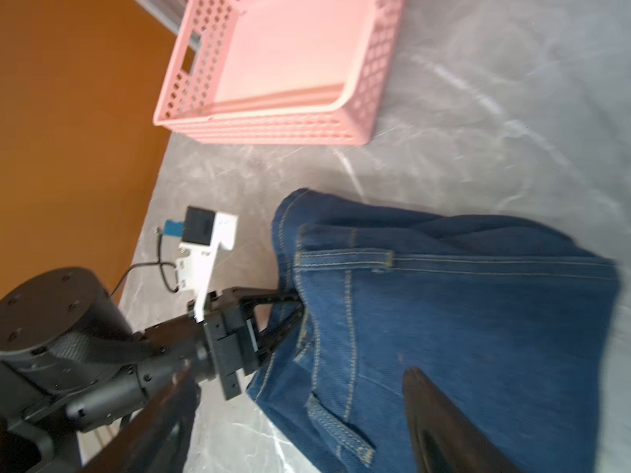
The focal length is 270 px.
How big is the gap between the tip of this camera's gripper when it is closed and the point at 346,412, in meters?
0.158

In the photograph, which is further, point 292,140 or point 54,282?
point 292,140

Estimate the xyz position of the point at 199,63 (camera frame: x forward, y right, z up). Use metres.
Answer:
(0.418, -0.192, 0.267)

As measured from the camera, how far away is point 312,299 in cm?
21.2

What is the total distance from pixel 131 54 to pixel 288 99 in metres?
0.377

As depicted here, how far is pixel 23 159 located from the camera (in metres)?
0.389

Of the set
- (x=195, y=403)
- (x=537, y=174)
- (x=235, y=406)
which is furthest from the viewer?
(x=235, y=406)

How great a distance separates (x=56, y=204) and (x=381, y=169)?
53.9 centimetres

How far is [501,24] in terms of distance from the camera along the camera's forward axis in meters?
0.241

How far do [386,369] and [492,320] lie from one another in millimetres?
75

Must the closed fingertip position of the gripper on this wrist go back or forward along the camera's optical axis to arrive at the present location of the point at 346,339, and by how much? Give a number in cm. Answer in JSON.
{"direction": "forward", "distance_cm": 11.4}

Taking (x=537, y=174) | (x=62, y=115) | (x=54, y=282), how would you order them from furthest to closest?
(x=62, y=115) → (x=537, y=174) → (x=54, y=282)

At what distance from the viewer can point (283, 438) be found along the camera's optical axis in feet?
0.911

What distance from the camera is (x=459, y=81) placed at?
0.822ft

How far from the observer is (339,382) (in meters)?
0.223

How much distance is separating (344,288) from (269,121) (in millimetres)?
184

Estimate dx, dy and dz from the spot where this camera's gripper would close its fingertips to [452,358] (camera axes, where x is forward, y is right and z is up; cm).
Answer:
(8.3, 9.4, -2.5)

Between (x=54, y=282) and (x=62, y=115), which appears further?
(x=62, y=115)

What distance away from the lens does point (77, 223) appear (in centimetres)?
45.7

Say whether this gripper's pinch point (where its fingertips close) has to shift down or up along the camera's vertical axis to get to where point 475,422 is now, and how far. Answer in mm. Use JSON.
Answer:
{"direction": "down", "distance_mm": 59}

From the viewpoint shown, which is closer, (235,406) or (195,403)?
(195,403)

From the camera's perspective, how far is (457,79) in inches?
9.92

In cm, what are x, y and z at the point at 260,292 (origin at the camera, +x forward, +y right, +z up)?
(25.2, -5.3, -4.9)

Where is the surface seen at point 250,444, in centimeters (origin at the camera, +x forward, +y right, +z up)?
(29.7, -7.3, -21.6)

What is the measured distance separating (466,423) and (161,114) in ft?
1.545

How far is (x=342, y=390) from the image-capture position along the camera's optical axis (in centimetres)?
22.3

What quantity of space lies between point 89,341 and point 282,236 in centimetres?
15.4
